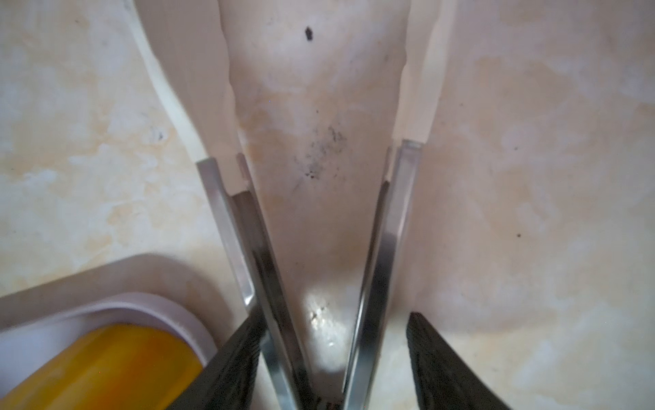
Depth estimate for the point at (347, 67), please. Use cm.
8.2 cm

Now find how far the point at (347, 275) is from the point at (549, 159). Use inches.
3.4 in

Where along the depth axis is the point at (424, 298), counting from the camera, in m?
0.096 m

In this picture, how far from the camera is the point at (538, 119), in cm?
8.1 cm

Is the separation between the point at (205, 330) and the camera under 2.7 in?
no

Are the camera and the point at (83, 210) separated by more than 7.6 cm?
yes

